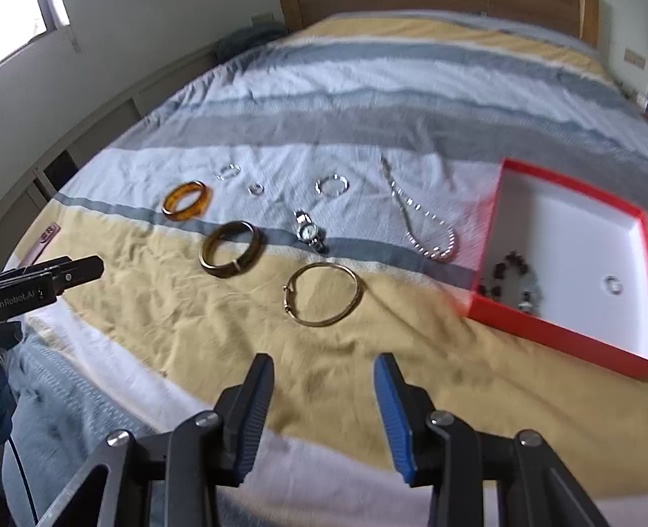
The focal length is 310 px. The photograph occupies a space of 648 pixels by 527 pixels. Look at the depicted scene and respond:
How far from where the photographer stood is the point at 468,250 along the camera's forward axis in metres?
0.277

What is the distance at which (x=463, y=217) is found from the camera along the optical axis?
304 mm

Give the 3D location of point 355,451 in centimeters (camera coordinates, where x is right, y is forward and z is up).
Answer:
(2.2, 18.3, -13.0)

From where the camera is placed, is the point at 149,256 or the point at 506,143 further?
the point at 506,143

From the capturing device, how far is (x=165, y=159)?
532 millimetres

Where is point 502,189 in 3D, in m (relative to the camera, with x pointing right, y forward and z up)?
(0.216, 0.320, 0.093)

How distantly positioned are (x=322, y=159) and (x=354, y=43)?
38.22 inches

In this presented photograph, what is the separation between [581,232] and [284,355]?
0.350 meters

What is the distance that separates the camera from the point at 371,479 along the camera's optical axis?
16.6 cm

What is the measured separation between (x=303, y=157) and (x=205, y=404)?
0.344 m

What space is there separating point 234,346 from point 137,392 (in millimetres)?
113

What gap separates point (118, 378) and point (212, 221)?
223 millimetres

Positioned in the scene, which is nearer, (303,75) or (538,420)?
(538,420)

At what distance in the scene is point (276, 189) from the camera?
386mm

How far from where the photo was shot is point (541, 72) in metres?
0.668

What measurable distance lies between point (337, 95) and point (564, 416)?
2.133 ft

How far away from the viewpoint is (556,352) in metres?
0.194

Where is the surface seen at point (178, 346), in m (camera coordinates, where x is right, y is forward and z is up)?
(-0.138, 0.259, -0.077)

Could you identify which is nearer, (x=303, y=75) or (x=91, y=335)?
(x=91, y=335)

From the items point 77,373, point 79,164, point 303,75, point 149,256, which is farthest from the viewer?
point 79,164

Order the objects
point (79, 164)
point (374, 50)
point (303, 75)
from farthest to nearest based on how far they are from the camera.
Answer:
point (79, 164) > point (374, 50) > point (303, 75)

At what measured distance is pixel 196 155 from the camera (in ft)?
1.687

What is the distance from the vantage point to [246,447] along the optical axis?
7.1 centimetres
